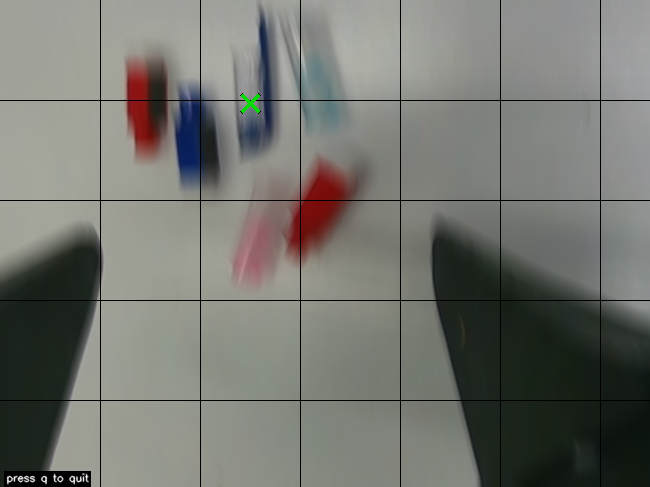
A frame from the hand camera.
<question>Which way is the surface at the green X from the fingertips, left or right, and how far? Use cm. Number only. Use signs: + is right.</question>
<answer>-0.6</answer>
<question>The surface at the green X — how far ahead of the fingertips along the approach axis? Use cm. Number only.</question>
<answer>7.1</answer>
